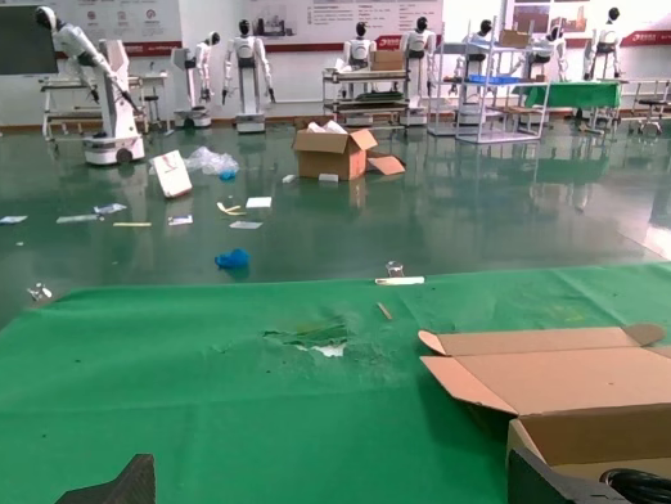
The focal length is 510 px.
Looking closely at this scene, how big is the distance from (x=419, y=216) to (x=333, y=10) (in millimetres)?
3300

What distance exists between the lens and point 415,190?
388.1cm

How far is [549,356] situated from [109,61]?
4950mm

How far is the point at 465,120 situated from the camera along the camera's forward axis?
5.689m

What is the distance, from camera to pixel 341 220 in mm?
3320

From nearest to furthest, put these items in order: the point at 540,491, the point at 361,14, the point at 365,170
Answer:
the point at 540,491, the point at 365,170, the point at 361,14

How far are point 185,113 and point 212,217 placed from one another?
312.3 cm

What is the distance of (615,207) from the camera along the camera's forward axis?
3.487m

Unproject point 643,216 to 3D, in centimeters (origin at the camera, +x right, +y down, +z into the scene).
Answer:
(198.6, -22.9, 331.7)

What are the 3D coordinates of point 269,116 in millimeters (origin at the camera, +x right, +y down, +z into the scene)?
(-796, -1622, 6014)

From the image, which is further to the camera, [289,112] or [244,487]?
[289,112]

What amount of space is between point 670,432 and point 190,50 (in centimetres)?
589.9

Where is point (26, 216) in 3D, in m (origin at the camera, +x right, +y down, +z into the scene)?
(-2.115, -0.243, 3.340)

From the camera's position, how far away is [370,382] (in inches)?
20.80

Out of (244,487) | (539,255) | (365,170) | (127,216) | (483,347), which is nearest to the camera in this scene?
(244,487)

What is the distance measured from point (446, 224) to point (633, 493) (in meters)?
2.947

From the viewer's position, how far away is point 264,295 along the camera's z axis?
28.57 inches

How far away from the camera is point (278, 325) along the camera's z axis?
63.9 centimetres

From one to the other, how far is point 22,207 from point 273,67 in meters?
3.276

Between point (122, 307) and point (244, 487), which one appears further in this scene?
point (122, 307)

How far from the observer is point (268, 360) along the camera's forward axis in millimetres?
567

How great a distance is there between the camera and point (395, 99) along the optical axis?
220.08 inches

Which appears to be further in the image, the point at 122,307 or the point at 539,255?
the point at 539,255
